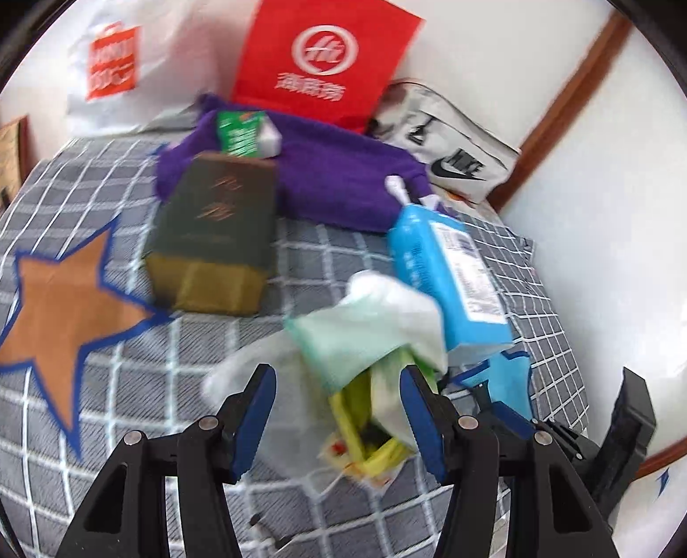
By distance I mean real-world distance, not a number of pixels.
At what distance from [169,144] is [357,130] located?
294mm

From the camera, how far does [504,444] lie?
63mm

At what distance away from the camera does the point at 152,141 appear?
260 millimetres

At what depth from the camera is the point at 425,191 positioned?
0.386 m

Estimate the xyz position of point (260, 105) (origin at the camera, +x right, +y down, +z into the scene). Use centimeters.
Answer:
(-12.5, -27.1, 34.3)

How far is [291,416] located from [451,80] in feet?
2.149

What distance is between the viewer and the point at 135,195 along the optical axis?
20.4cm

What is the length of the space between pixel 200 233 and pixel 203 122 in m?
0.233

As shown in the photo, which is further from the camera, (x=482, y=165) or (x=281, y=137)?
(x=482, y=165)

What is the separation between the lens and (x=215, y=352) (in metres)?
0.163

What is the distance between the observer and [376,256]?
0.285 meters

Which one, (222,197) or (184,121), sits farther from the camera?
(184,121)

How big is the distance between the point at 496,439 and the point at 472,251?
240 mm

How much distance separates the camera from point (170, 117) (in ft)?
0.863

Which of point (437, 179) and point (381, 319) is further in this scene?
point (437, 179)

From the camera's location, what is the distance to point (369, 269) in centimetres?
27.0

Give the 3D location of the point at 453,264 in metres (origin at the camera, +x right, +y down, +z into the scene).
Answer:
(0.100, -0.014, 0.234)
